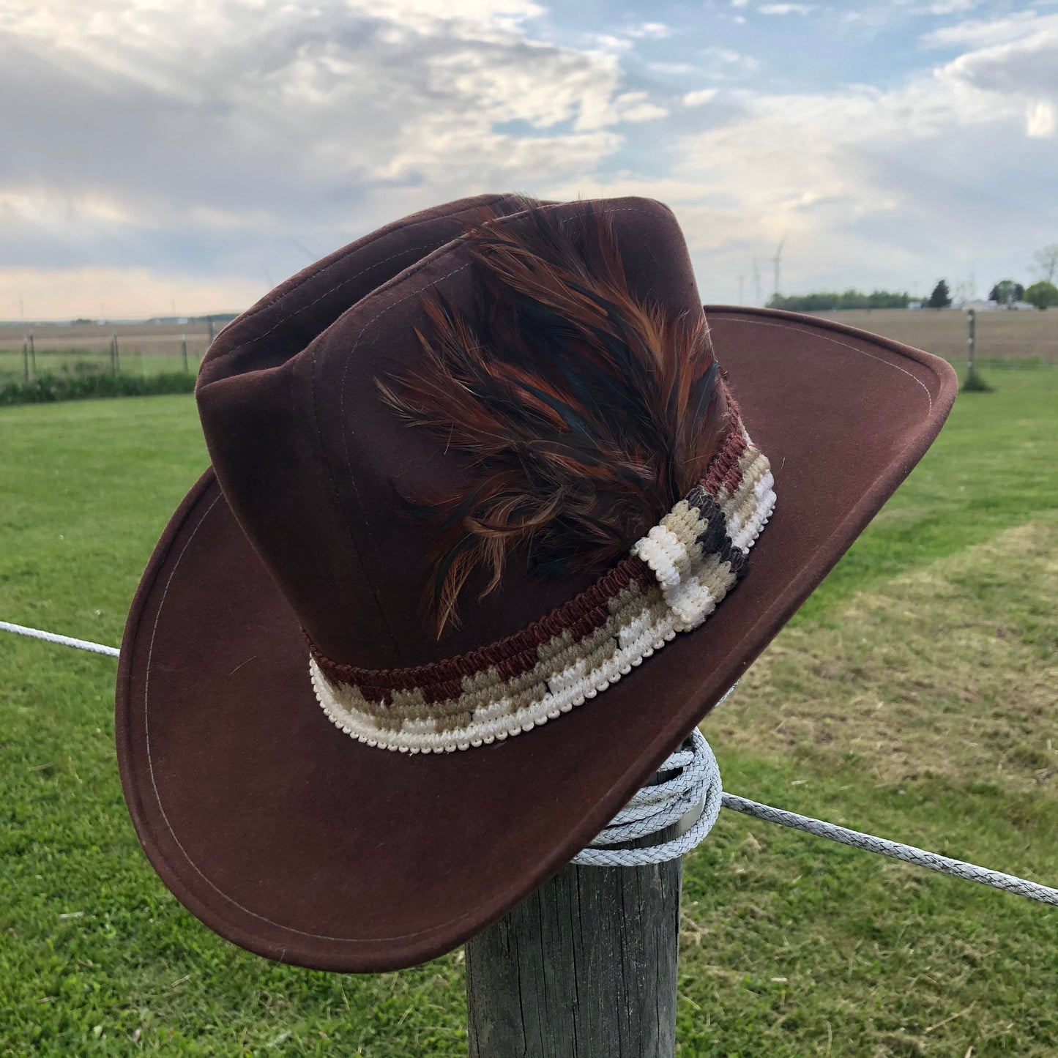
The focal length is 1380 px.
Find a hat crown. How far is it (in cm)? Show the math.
Location: (362, 449)
Opposite edges: (294, 606), (501, 196)
Size in pixels = sqrt((501 - 294)^2 + (606 - 196)^2) = 459 px
Physical size: about 16.4 cm
Distance = focal length * physical size / size in pixels = 1380 * 16.4 / 459 = 49.3 cm
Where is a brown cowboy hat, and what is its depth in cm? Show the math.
Location: (478, 564)
Opposite edges: (161, 875), (764, 310)
Size in pixels = sqrt((764 - 161)^2 + (875 - 310)^2) = 826 px
Physical size: about 29.7 cm
Distance = focal length * physical size / size in pixels = 1380 * 29.7 / 826 = 49.6 cm
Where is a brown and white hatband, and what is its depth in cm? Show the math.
Location: (570, 630)
Opposite edges: (366, 742), (772, 507)
Size in pixels = sqrt((772 - 366)^2 + (742 - 507)^2) = 469 px
Physical size: about 16.8 cm
Distance = focal length * physical size / size in pixels = 1380 * 16.8 / 469 = 49.4 cm
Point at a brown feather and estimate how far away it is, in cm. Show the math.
Location: (556, 405)
Opposite edges: (439, 634), (589, 206)
Size in pixels = sqrt((589 - 439)^2 + (634 - 206)^2) = 454 px
Physical size: about 16.0 cm
Distance = focal length * physical size / size in pixels = 1380 * 16.0 / 454 = 48.6 cm
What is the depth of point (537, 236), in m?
0.498
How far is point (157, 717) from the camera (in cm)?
62.1
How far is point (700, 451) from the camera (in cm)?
51.4
